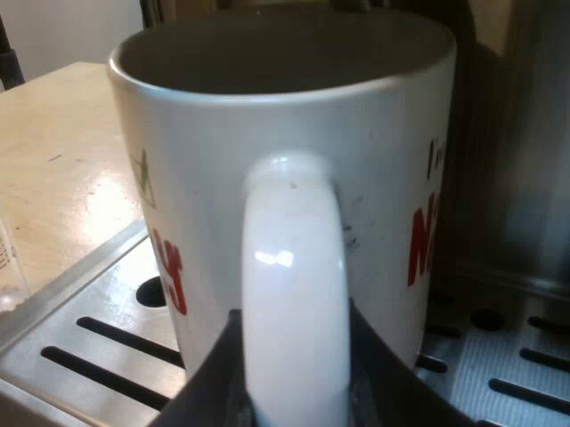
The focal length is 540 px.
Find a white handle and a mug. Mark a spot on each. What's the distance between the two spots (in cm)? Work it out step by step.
White handle: at (293, 294), depth ≈ 8.2 cm
Mug: at (267, 115), depth ≈ 10.2 cm
Gap in the image plane ≈ 3.1 cm
Depth gap = 10.2 - 8.2 = 2.0 cm
Total distance = √(gap in the image plane² + depth gap²) = √(3.1² + 2.0²) = 3.7 cm
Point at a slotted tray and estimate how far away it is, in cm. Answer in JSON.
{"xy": [89, 346], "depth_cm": 18.1}
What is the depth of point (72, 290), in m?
0.209
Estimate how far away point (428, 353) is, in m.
0.172
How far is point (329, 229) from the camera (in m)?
0.089
